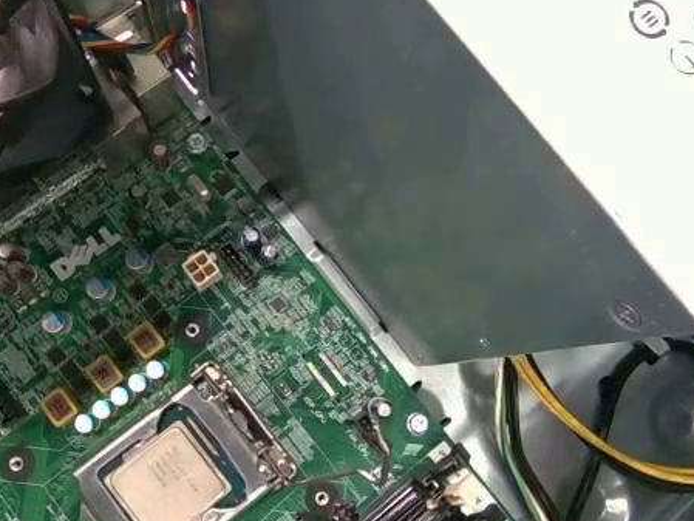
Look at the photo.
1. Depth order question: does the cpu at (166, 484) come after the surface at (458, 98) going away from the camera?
yes
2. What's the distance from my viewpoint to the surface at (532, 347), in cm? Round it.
The surface at (532, 347) sits about 14 cm away.
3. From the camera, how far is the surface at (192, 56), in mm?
Around 217 mm.
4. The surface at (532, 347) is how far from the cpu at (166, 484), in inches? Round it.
roughly 5 in
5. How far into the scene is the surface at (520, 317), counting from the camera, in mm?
Around 137 mm.
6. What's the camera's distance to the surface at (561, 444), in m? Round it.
0.24 m.
